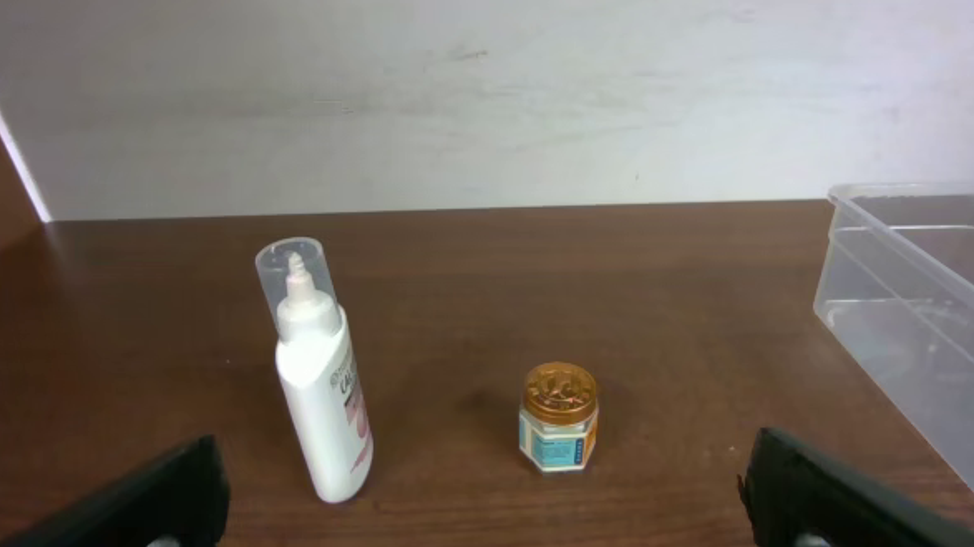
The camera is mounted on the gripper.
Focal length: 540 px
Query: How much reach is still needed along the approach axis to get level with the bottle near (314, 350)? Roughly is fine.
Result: approx. 13cm
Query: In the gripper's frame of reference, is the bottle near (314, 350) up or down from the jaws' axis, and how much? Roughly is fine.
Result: down: 7cm
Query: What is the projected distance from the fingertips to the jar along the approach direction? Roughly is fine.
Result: approx. 15cm
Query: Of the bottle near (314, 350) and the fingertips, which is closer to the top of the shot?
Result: the bottle near (314, 350)
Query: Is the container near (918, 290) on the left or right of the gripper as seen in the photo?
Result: right
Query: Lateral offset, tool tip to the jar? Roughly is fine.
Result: right: 3cm
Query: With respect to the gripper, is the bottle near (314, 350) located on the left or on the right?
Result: left
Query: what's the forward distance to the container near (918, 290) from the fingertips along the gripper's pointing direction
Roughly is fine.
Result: approx. 20cm
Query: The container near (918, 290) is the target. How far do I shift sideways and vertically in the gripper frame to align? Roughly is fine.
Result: right: 24cm, down: 7cm
